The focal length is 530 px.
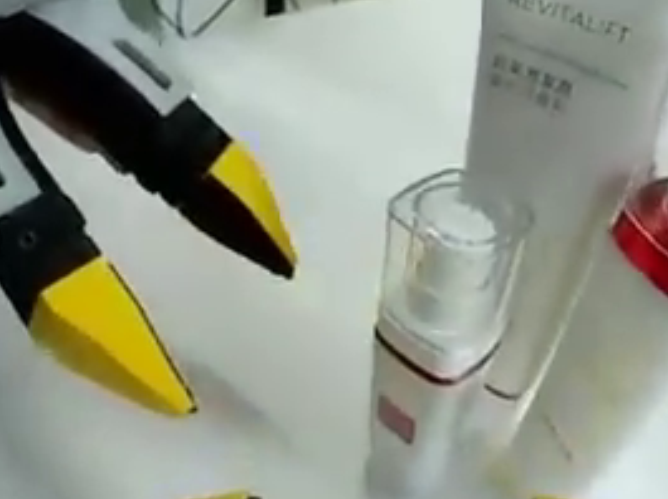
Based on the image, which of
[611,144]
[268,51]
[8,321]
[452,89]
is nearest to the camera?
[611,144]

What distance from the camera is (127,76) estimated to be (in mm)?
161

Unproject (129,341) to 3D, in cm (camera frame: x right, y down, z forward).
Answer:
(-5.1, 2.3, 12.5)

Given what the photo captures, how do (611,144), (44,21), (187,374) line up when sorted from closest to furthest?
(611,144) → (44,21) → (187,374)

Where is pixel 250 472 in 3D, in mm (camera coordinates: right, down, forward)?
(-34, 86, 191)

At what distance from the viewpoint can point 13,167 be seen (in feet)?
0.398

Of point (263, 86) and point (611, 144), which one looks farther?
point (263, 86)

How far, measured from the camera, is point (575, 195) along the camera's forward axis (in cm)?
12.2

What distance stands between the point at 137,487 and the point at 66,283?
10.6 cm

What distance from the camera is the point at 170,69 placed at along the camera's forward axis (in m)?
0.175

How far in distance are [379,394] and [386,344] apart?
0.024 meters

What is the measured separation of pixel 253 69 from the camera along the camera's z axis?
0.481 m

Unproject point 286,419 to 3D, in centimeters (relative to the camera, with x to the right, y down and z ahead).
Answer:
(-2.0, 6.9, 20.9)

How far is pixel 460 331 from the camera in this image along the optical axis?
119mm

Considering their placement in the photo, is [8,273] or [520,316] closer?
[8,273]

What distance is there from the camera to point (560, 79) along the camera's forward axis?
4.46 inches

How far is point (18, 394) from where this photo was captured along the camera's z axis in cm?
21.3

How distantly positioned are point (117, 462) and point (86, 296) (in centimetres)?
10.6

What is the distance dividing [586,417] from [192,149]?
0.146 meters

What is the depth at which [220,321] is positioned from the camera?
0.249m

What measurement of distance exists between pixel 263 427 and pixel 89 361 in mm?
100

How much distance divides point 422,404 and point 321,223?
18.2 centimetres

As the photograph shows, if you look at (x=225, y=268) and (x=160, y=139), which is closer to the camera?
(x=160, y=139)
